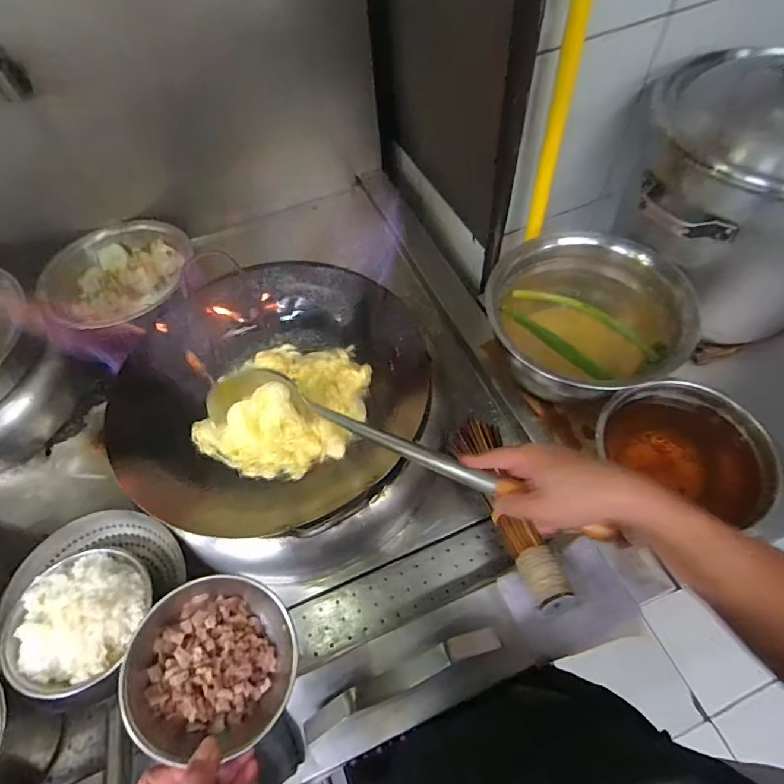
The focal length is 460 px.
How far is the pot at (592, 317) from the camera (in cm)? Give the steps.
Endpoints: (487, 315), (699, 315)
Actual size ≈ 32.9 cm
Size in pixels = 699 - 487 = 212 px
Distance from the camera = focal length * actual size / size in pixels = 460 * 32.9 / 212 = 71.4 cm
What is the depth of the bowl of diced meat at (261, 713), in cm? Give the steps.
Endpoints: (224, 575), (225, 761)
Actual size ≈ 16.5 cm
Size in pixels = sqrt((225 - 224)^2 + (761 - 575)^2) = 186 px
Distance from the camera = focal length * actual size / size in pixels = 460 * 16.5 / 186 = 40.8 cm
